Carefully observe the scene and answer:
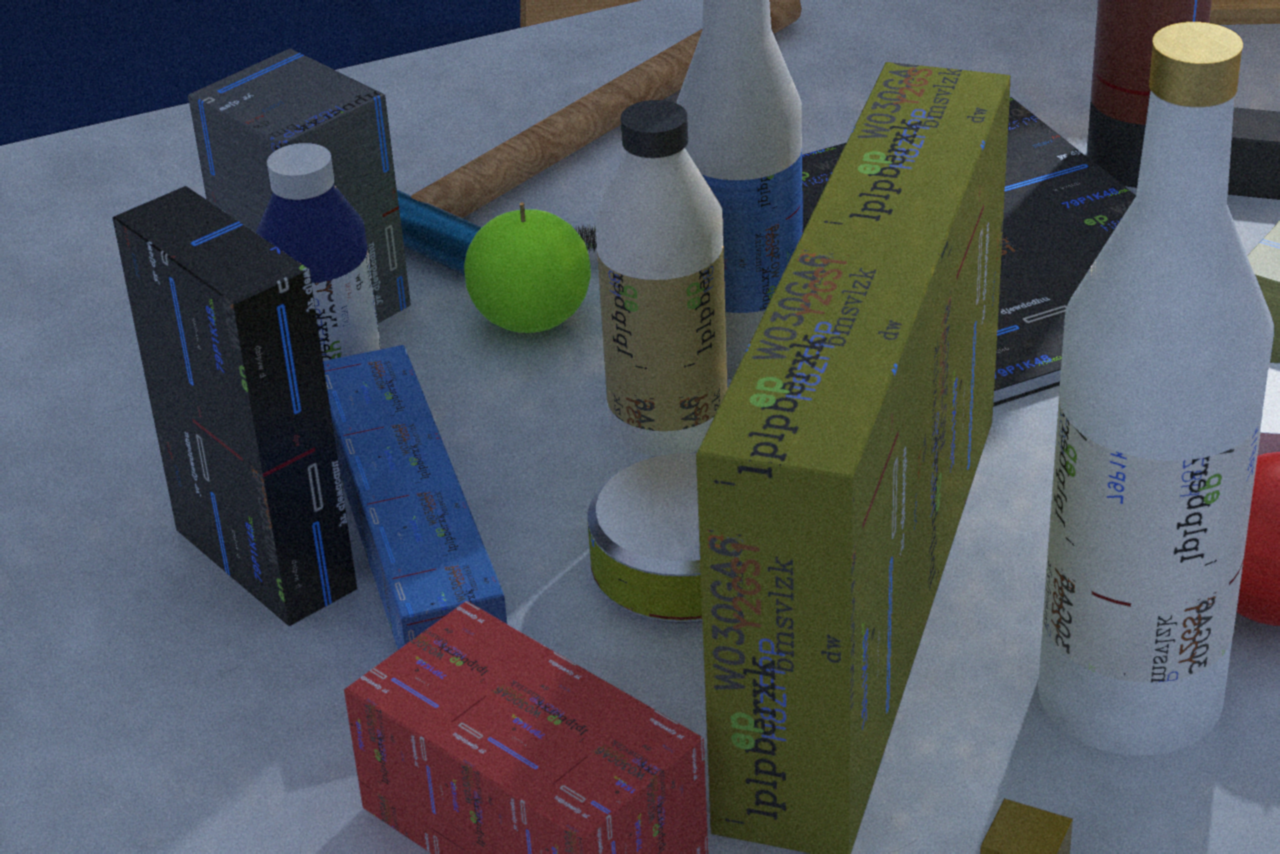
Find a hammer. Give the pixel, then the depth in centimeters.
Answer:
(542, 149), 134.5 centimeters

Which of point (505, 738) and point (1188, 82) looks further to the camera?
point (505, 738)

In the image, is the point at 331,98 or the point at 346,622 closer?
the point at 346,622

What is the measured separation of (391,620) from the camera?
103.6 centimetres

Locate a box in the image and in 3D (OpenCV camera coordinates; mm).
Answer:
[519, 750], at (-45, 121, 888)

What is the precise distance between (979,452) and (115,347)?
45.0cm

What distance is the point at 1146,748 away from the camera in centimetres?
96.2

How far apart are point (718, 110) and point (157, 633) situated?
0.349 meters

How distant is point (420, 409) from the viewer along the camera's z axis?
3.647 ft

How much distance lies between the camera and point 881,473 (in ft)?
2.846

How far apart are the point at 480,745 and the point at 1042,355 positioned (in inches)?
16.30

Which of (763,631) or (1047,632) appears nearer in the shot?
(763,631)

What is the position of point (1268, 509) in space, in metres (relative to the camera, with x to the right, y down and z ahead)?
(0.260, 0.034, 0.985)

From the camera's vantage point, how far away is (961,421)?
3.435ft

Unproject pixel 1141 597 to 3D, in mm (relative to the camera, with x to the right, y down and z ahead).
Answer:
(193, 65, 916)

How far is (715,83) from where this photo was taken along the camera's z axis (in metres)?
1.102

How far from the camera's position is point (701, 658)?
1.023m

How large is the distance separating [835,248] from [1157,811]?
0.838 ft

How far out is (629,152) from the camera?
3.491 ft
